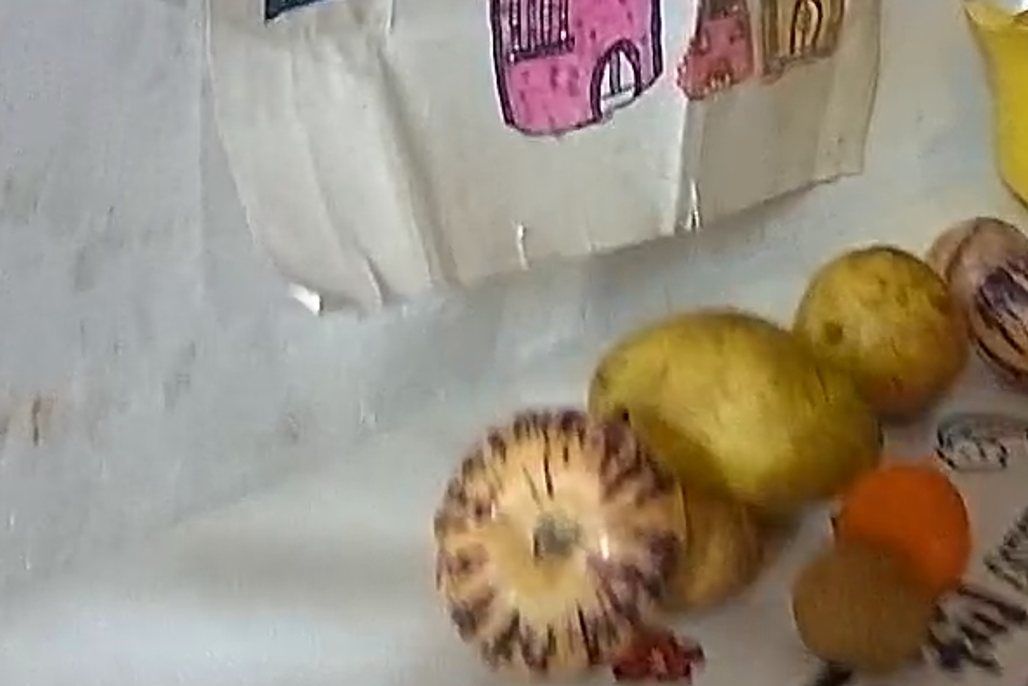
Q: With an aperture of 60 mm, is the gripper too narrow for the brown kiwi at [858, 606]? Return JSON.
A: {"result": false}
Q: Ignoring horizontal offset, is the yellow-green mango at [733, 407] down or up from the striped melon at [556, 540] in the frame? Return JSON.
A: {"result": "up"}
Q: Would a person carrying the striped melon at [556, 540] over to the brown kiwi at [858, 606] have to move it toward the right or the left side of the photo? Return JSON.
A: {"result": "right"}
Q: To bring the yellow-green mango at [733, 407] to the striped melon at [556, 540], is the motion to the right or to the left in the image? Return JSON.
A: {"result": "left"}
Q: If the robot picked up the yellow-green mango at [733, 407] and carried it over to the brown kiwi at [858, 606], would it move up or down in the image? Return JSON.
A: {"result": "down"}
